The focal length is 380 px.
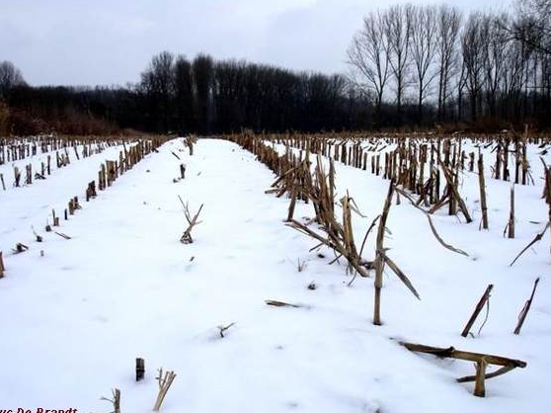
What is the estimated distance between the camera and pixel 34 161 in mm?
8533

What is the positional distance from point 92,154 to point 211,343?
10198mm

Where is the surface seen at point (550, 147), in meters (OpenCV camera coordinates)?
(5.42, -1.16, 7.51)

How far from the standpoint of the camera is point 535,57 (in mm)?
23938

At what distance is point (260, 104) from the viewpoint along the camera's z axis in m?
48.8

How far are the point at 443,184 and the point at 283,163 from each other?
2.07 m

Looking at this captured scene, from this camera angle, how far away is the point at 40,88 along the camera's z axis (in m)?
45.9

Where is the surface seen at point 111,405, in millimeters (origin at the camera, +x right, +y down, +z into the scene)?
(-562, 680, 1306)

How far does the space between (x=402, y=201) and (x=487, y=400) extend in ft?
9.35

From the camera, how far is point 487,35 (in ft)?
95.8

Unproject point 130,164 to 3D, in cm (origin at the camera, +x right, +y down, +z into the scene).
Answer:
(-280, -81, 734)

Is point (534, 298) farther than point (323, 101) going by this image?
No

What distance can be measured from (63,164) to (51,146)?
4068 millimetres

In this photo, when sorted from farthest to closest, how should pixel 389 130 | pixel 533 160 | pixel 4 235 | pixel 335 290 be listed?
pixel 389 130, pixel 533 160, pixel 4 235, pixel 335 290

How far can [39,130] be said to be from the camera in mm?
16523

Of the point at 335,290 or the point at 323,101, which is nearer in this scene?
the point at 335,290

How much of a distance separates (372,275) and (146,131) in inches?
1669

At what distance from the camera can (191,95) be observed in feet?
145

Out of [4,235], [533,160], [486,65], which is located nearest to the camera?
[4,235]

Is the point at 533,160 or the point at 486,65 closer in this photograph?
the point at 533,160

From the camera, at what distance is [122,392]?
1353 mm

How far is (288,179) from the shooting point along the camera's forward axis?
435 centimetres

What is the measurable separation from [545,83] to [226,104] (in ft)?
101
